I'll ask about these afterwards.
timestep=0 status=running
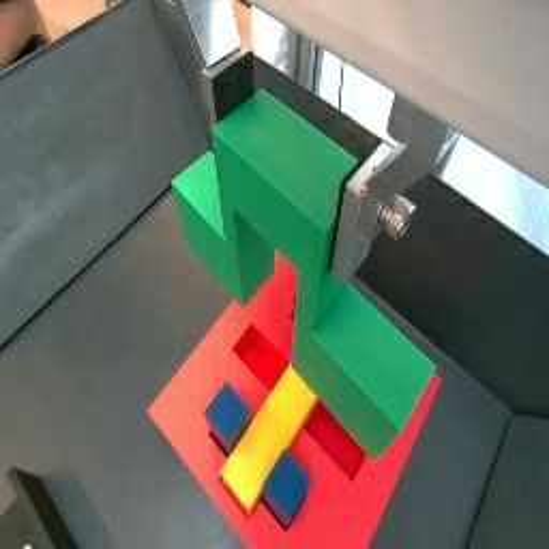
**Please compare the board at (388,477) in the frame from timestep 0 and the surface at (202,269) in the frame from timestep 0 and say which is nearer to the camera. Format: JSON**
{"result": "board at (388,477) in the frame from timestep 0"}

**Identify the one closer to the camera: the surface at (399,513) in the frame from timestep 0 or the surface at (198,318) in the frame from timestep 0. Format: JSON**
{"result": "surface at (399,513) in the frame from timestep 0"}

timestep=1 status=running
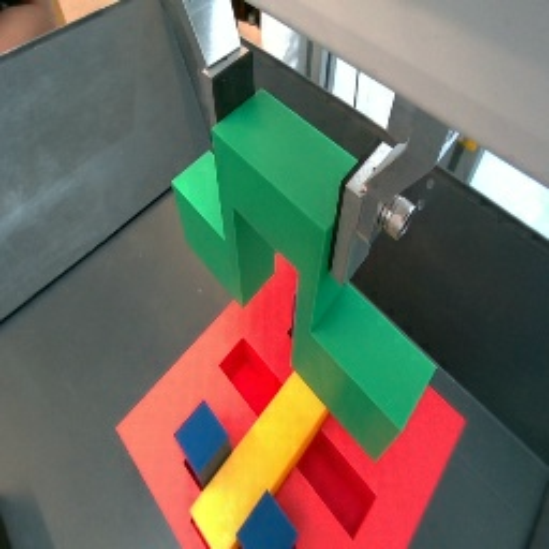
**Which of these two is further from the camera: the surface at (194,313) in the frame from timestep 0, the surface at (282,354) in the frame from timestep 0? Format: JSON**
{"result": "surface at (194,313) in the frame from timestep 0"}

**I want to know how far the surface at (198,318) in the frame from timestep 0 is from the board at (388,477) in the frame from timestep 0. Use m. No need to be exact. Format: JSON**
{"result_m": 0.27}

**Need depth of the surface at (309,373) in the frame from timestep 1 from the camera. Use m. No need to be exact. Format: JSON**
{"result_m": 0.18}

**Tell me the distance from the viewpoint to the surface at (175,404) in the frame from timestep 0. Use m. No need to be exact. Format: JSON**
{"result_m": 0.36}

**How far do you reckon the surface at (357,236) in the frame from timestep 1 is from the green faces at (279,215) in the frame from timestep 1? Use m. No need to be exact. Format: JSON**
{"result_m": 0.03}

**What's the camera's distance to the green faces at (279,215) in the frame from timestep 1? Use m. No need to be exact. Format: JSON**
{"result_m": 0.13}

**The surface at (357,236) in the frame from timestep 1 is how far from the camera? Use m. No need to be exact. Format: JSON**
{"result_m": 0.12}

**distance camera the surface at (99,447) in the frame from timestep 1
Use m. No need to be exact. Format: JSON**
{"result_m": 0.35}

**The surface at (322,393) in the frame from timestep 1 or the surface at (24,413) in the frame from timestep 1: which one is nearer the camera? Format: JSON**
{"result": "surface at (322,393) in the frame from timestep 1"}

